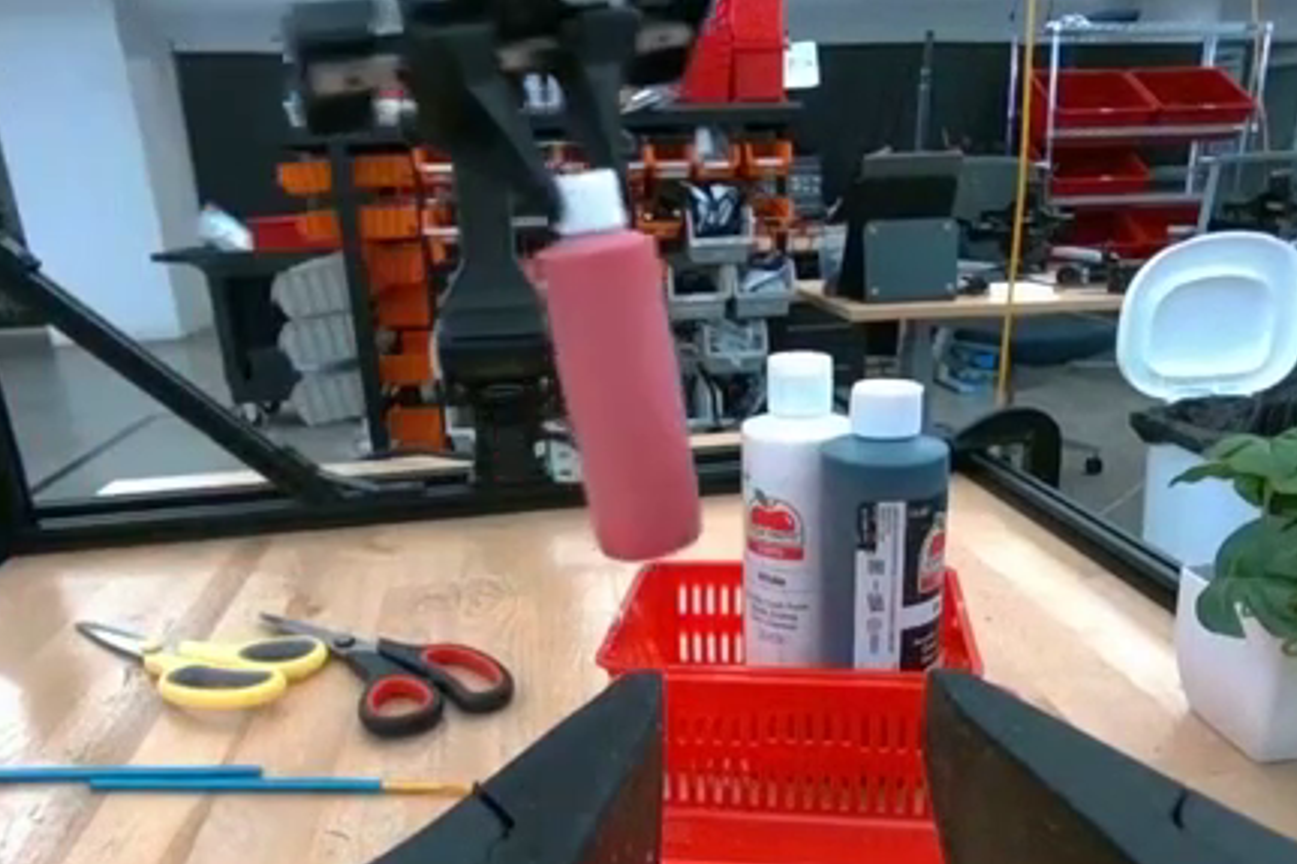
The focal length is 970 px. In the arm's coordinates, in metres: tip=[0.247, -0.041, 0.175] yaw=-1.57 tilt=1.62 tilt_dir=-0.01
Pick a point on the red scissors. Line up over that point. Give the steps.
Red scissors: pixel (422, 675)
Going straight down, the gripper lands: below the picture
Error right in the picture ≈ -0.154 m
Error up in the picture ≈ 0.344 m
Picture right, in the arm's axes = (cos(yaw), sin(yaw)) = (cos(-1.57), sin(-1.57)) = (0.001, -1.000)
Picture up, in the arm's axes = (-sin(yaw), cos(yaw)) = (1.000, 0.001)
Move = error right · picture right + error up · picture up = -0.154 · (0.001, -1.000) + 0.344 · (1.000, 0.001) = (0.344, 0.154) m
Goal = tip + move = (0.247, -0.041) + (0.344, 0.154) = (0.591, 0.113) m
Length of the move = √(0.344² + 0.154²) = 0.377 m
Lined up before the move (within 0.02 m)? 0.377 ≥ 0.02, so no
